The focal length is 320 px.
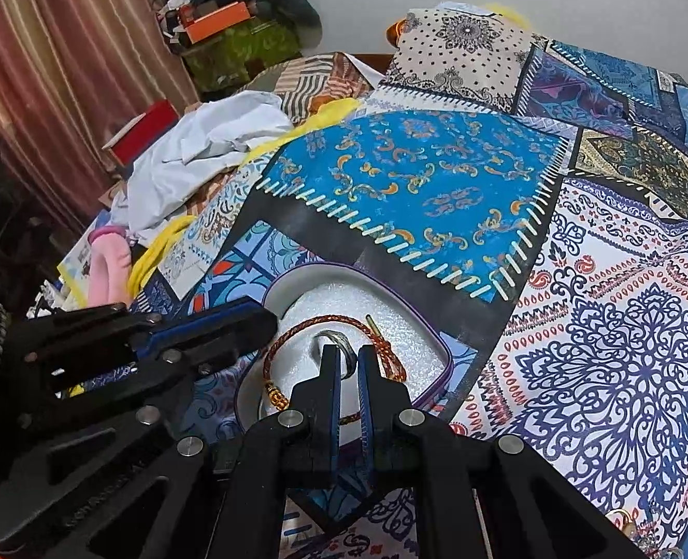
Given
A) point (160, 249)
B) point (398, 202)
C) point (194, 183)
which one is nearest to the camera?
point (398, 202)

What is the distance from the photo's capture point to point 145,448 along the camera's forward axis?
0.212 feet

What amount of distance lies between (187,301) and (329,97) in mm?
748

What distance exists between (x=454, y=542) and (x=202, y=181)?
2.086 feet

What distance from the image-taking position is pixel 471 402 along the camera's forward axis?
143 millimetres

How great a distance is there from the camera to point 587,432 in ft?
0.291

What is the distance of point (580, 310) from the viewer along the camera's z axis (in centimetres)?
15.0

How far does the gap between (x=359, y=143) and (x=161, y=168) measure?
0.562m

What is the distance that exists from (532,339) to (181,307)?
0.808ft

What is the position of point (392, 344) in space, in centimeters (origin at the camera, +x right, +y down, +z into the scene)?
(2.2, 3.0, 14.6)

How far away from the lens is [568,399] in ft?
0.343

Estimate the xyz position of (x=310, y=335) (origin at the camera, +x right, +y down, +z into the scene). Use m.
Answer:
(-0.017, 0.028, 0.157)

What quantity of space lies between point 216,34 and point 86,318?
4.787 ft

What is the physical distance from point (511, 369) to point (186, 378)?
0.150 metres

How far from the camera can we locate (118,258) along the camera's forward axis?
0.490 m

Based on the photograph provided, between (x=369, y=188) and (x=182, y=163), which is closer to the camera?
(x=369, y=188)

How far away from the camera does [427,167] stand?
0.233 metres

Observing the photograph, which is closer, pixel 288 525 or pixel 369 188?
pixel 288 525

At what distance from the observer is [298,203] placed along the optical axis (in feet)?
0.754

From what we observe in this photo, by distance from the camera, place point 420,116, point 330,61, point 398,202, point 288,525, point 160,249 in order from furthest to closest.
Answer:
1. point 330,61
2. point 160,249
3. point 420,116
4. point 398,202
5. point 288,525

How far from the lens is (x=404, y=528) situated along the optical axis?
0.291 ft

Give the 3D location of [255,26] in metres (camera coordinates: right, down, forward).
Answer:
(-0.395, -1.137, 1.064)

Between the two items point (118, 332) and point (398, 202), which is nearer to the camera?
point (118, 332)
